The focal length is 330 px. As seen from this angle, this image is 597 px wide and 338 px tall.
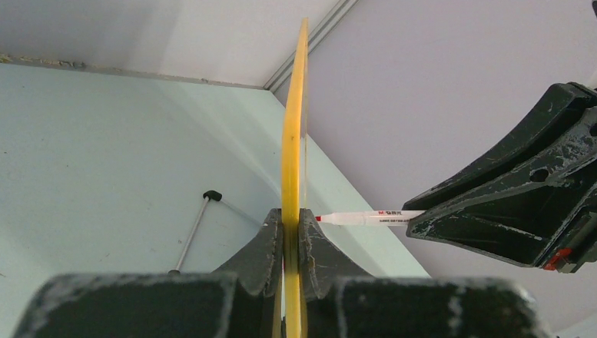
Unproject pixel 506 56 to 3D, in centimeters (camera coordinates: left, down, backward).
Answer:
(-45.5, -24.6, -72.2)

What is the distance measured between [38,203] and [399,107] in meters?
0.75

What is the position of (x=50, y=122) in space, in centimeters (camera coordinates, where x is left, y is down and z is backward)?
(25.0, -4.7, -32.9)

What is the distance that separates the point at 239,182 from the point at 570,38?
728 mm

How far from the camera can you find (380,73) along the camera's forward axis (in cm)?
82.7

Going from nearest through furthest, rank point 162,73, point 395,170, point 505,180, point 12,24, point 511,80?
point 505,180
point 12,24
point 162,73
point 511,80
point 395,170

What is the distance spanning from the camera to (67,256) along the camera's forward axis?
25.5cm

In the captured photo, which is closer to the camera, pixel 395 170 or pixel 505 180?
pixel 505 180

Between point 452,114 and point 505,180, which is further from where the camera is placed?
point 452,114

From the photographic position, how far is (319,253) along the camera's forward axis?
0.299 feet

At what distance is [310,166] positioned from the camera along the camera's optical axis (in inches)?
29.81

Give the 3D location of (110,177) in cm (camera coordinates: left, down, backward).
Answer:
(19.3, 0.9, -33.6)

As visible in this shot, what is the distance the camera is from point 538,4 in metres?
0.69

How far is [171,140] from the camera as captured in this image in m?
0.45

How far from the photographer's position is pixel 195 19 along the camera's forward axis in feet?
1.72

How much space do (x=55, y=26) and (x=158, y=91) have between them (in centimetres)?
15.6

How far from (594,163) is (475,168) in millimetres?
58

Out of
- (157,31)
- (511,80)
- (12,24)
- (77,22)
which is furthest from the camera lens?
(511,80)

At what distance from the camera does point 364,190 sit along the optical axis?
0.89m

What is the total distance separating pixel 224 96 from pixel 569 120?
59.0cm

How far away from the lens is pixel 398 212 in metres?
0.22

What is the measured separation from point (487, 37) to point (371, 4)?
0.28 m

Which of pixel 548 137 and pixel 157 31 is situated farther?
pixel 157 31
